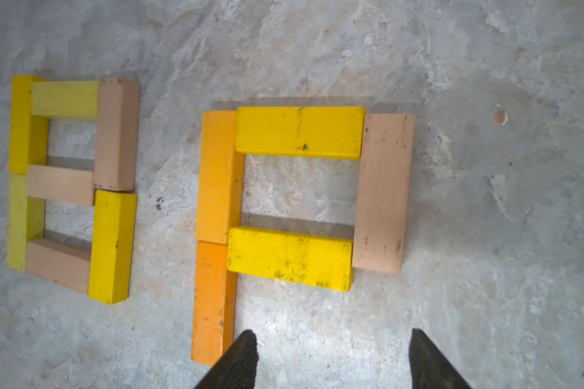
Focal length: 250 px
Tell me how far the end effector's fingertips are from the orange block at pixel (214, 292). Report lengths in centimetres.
12.8cm
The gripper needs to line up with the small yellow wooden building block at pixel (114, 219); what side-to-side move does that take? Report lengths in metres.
0.188m to the left
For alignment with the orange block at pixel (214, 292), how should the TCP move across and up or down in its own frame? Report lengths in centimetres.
8.7cm to the left and 5.5cm down
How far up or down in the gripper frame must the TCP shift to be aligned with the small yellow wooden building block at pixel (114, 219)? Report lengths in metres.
0.023m down
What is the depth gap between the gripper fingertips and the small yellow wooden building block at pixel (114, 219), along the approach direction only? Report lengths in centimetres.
12.1cm
